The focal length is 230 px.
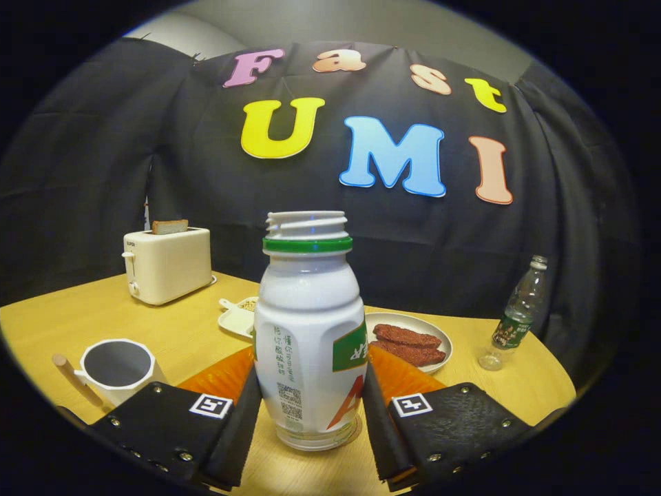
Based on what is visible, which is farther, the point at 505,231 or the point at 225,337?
the point at 505,231

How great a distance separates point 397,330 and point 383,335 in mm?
35

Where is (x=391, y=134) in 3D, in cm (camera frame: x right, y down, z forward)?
(18.6, -38.4, 57.4)

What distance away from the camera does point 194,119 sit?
645mm

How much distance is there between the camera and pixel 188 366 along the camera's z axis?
204 millimetres

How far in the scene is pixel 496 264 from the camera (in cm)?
57.9

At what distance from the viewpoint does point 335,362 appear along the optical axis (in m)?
0.082

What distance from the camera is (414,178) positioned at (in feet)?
1.921

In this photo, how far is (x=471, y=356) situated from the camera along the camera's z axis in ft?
0.996

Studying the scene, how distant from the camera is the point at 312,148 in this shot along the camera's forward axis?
61.5 cm

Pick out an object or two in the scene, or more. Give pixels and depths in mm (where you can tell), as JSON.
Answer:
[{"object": "cream toaster", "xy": [167, 265], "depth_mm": 366}, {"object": "white juice bottle", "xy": [309, 331], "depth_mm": 78}, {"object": "small white dish", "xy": [237, 317], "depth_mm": 344}, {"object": "white cup", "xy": [116, 368]}, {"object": "wooden table", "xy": [68, 319]}, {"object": "clear plastic bottle", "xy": [519, 313]}]

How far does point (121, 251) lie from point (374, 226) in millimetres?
916

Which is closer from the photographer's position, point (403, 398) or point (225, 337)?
point (403, 398)

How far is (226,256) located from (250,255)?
92 mm

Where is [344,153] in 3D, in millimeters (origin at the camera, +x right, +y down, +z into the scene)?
(45, -313, 604)

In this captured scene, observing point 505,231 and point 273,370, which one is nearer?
point 273,370

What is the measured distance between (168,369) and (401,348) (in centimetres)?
30.9

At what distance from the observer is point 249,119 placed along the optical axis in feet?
2.049
